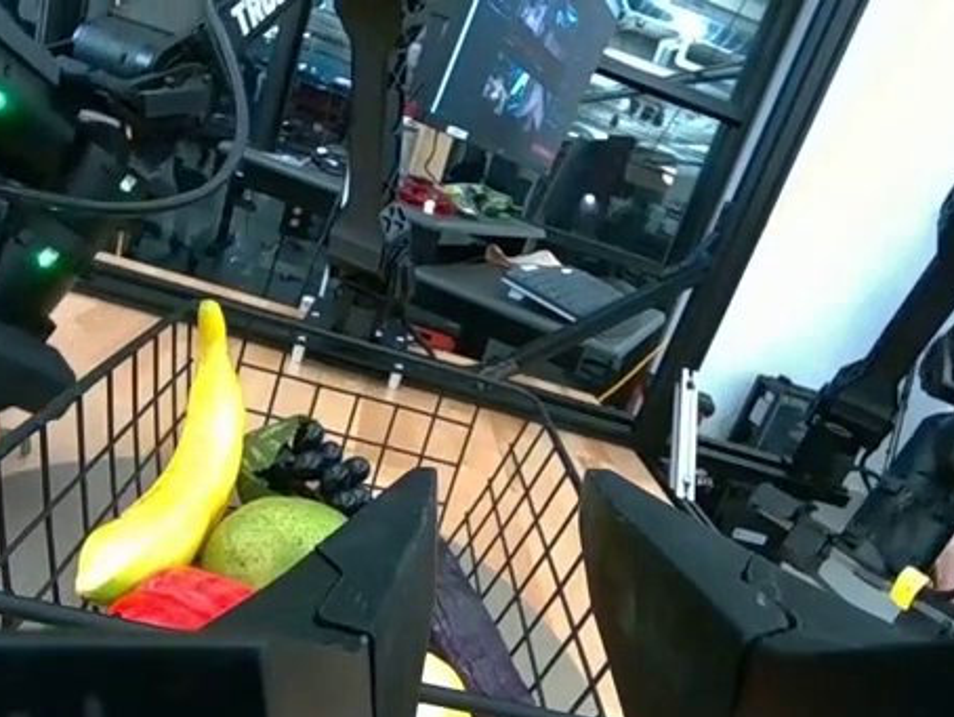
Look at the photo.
**If the green pear at <265, 541> were slid sideways to the nearer side edge of the photo, which edge would it reach, left or right?**
left

**As the wrist camera sees it, which direction, left or right, takes the gripper away from contact with the green pear at <265, 541>?**
right

